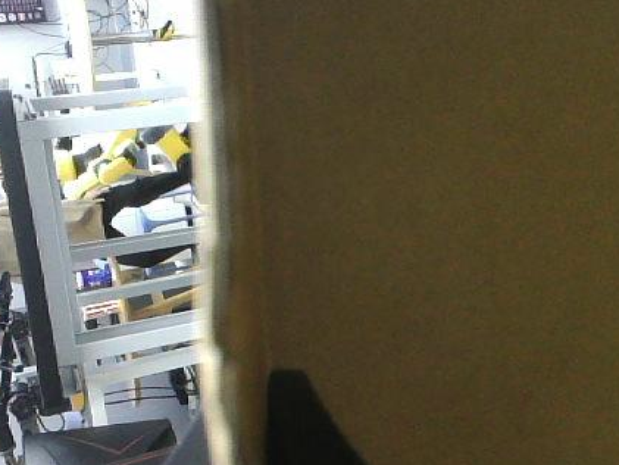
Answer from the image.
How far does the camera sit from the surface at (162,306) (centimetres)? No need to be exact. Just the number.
313
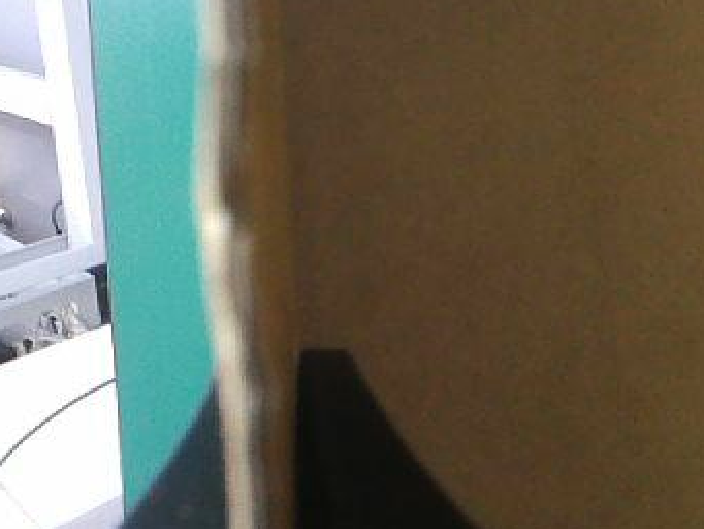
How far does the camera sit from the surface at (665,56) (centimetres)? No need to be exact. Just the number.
16
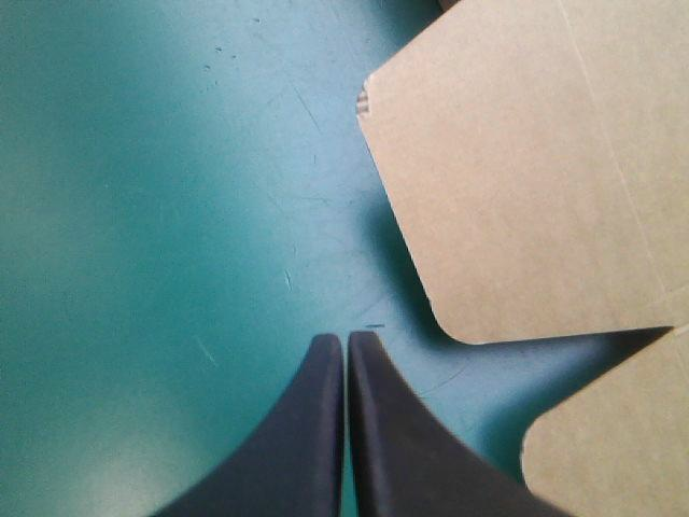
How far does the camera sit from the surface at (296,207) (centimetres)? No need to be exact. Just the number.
29
